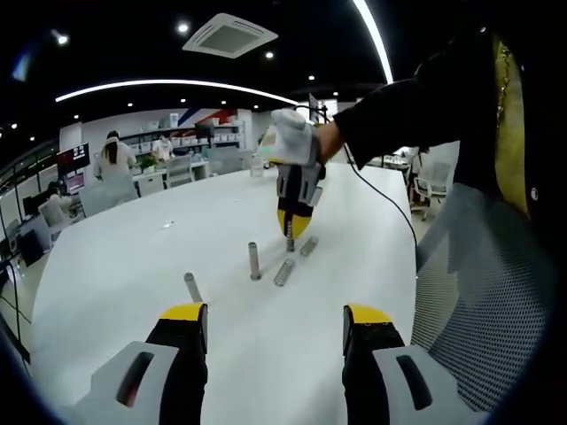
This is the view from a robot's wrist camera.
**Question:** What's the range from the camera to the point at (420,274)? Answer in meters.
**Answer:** 0.27 m

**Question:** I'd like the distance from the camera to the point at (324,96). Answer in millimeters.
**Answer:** 4886 mm

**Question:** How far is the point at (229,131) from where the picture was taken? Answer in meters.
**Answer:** 5.89 m

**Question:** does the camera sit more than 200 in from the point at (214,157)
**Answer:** No

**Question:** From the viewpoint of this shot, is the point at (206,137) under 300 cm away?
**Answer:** No

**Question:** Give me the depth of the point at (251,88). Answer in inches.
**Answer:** 173 in

